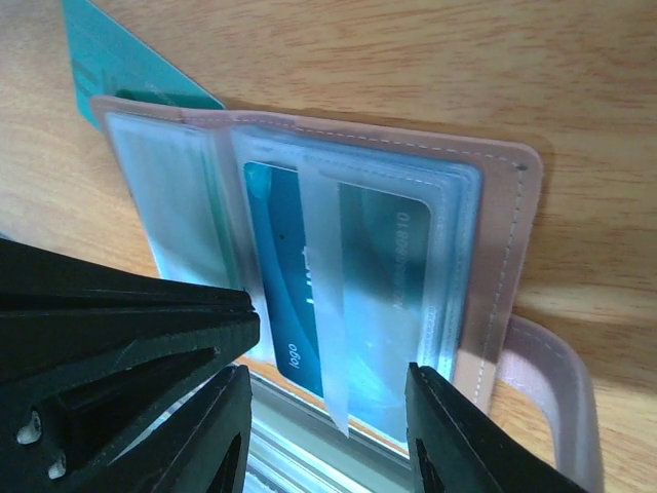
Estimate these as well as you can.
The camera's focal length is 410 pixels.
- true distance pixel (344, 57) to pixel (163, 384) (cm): 10.4
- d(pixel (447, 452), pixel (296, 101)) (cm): 8.5
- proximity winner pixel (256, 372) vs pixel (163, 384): pixel (163, 384)
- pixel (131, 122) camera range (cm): 13.7
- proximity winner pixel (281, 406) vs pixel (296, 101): pixel (296, 101)
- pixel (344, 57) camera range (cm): 9.0
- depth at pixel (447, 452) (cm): 6.9
